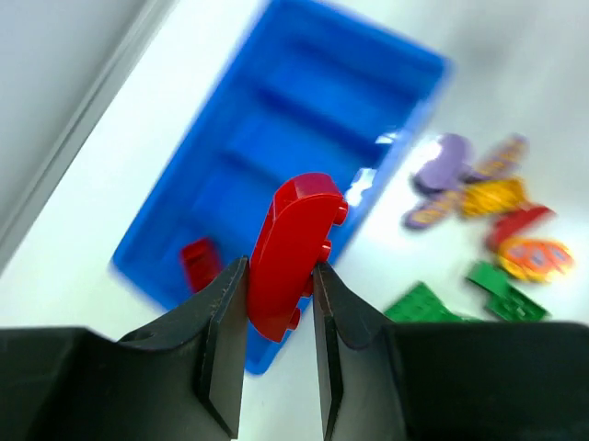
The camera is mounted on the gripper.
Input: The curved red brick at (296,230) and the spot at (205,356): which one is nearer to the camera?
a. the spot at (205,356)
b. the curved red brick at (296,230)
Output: a
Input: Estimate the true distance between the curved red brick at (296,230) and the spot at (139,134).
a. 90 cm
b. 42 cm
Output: b
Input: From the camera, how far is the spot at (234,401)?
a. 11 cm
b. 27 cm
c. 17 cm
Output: a
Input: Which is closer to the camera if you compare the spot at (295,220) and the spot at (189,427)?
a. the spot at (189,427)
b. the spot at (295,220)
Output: a
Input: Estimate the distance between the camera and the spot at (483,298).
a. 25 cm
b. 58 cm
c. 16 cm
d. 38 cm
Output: d
